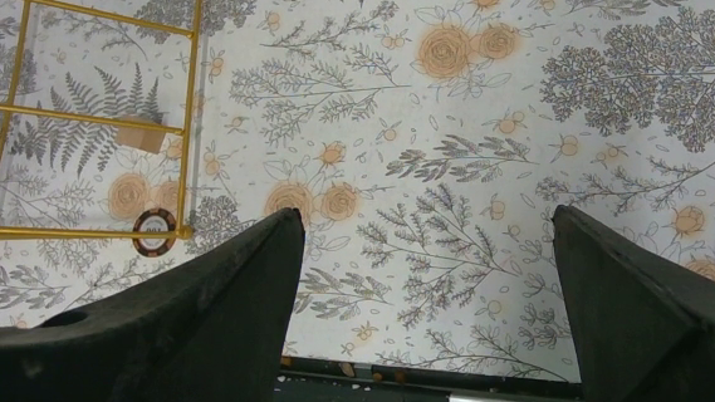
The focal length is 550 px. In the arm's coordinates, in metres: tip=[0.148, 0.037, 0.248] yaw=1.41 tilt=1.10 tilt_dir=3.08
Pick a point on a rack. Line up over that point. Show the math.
Rack: pixel (194, 30)
Where the gripper would land: (500, 249)
Gap right in the image ≈ -0.250 m
Gap up in the image ≈ 0.184 m
Image right, in the arm's axes = (cos(yaw), sin(yaw)) = (cos(1.41), sin(1.41)) = (0.160, 0.987)
Image up, in the arm's axes = (-sin(yaw), cos(yaw)) = (-0.987, 0.160)
Move = gap right · image right + gap up · image up = -0.250 · (0.160, 0.987) + 0.184 · (-0.987, 0.160) = (-0.222, -0.217) m
Goal = tip + move = (0.148, 0.037) + (-0.222, -0.217) = (-0.074, -0.180) m
Length of the move = √((-0.222)² + (-0.217)²) = 0.310 m
Lined up before moving (within 0.02 m)? 0.310 ≥ 0.02, so no
